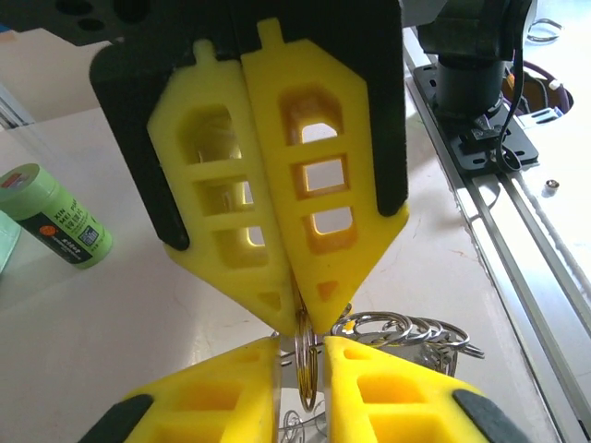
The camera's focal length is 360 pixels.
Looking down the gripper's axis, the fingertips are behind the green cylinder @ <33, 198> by 22.1 cm.
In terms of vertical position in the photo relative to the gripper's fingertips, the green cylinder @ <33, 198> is further up.
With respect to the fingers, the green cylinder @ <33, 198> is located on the left.
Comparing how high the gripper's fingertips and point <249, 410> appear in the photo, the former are higher.
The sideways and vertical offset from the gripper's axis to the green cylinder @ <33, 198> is 23.3 cm left and 4.7 cm down.
